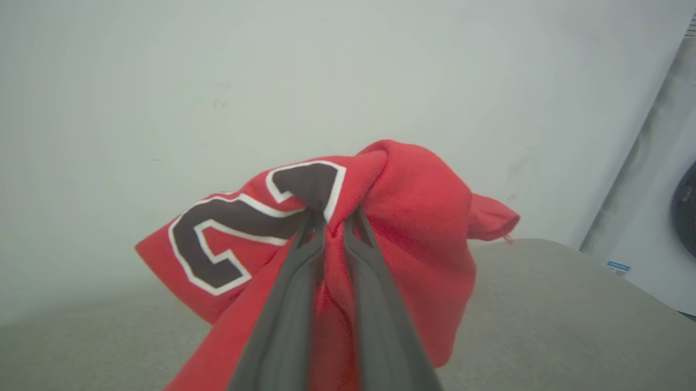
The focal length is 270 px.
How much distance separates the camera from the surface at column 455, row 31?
Approx. 52.0 cm
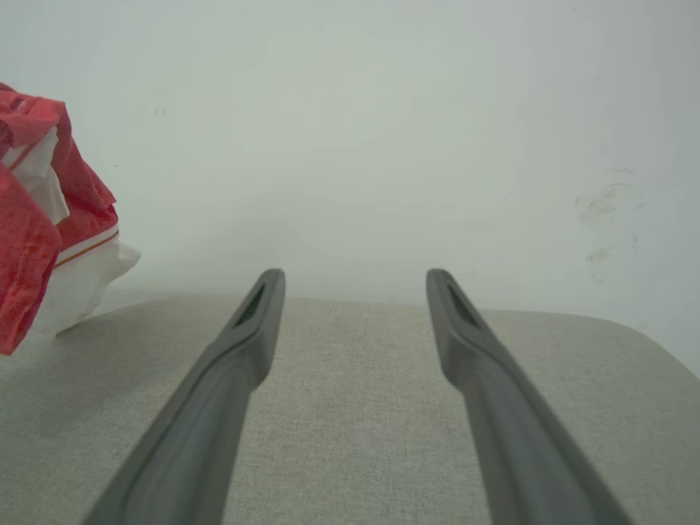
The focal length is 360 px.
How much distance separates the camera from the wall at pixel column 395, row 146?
Approx. 57.7 cm
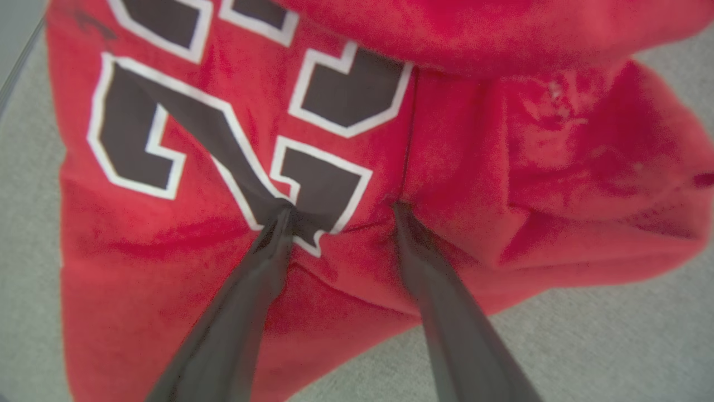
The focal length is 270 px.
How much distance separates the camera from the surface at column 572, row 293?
Approx. 11.5 cm
